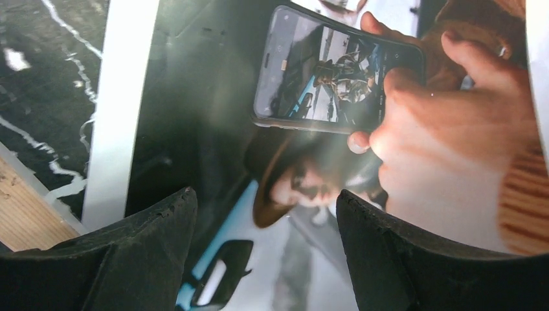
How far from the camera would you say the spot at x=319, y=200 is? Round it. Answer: 22cm.
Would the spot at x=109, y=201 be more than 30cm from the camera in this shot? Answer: No.
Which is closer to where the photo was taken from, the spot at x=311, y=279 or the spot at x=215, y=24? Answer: The spot at x=215, y=24.
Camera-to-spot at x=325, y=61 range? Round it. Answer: 18cm.
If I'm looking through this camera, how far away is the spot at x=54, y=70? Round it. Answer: 10cm.
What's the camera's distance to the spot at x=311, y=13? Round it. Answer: 17cm.
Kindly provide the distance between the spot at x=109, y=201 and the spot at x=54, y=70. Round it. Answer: 5cm.
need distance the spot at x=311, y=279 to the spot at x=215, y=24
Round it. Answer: 21cm.
